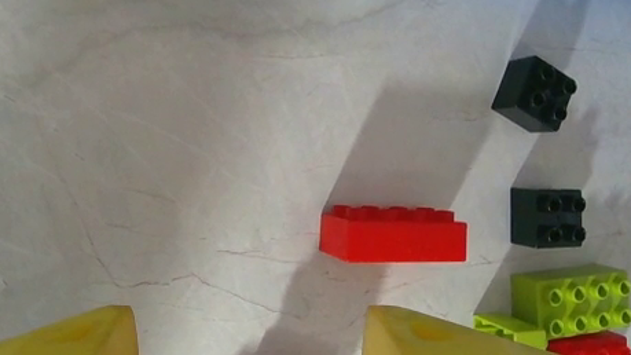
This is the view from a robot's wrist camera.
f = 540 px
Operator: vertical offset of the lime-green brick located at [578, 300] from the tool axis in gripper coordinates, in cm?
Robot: 13.5 cm down
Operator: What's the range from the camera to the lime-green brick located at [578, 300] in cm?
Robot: Approx. 28.6 cm
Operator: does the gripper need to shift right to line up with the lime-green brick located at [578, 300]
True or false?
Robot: True
